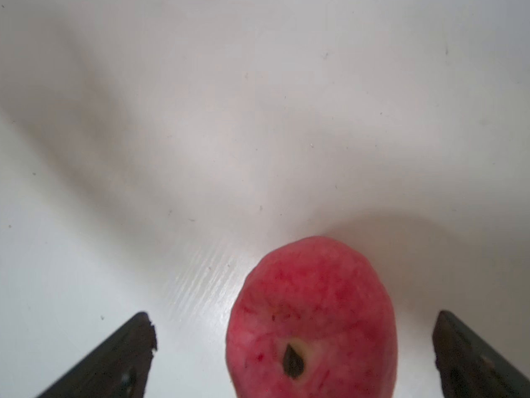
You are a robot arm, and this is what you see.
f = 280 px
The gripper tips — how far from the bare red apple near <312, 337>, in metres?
0.008 m.

